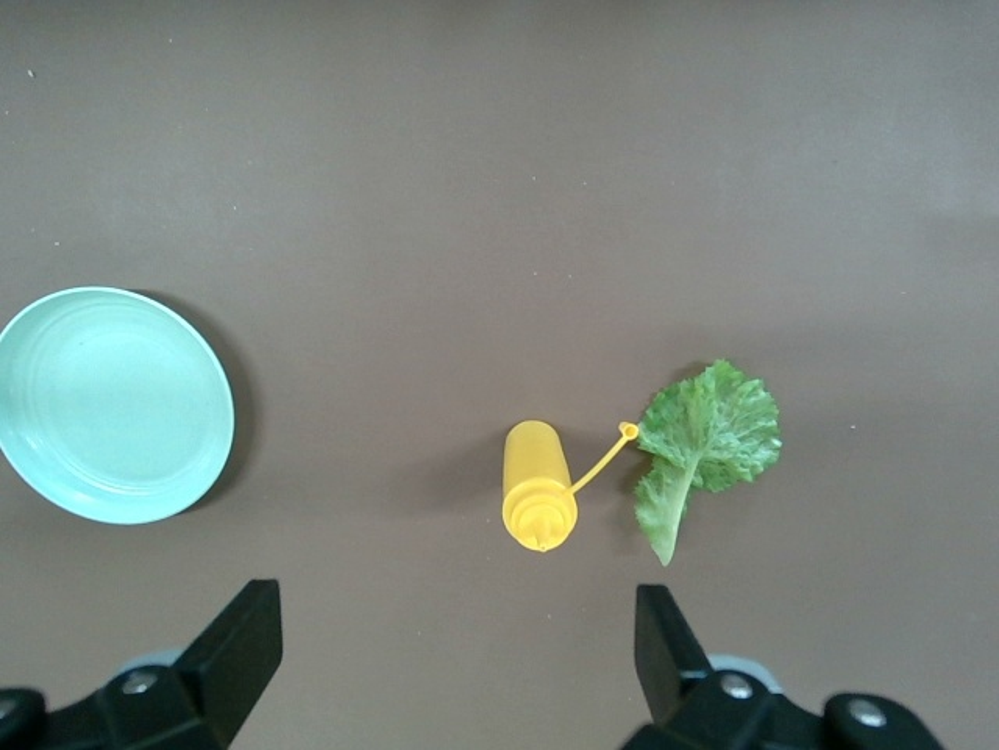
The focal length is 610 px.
Operator: how far sideways is the bottle near x=534, y=486 from the tool tip
(in inches) Format: JSON Use signs: + is right.
Robot: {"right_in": 1.3}
Operator: Camera-to-bottle near x=534, y=486 range in inches? Format: JSON
Robot: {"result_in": 14.9}
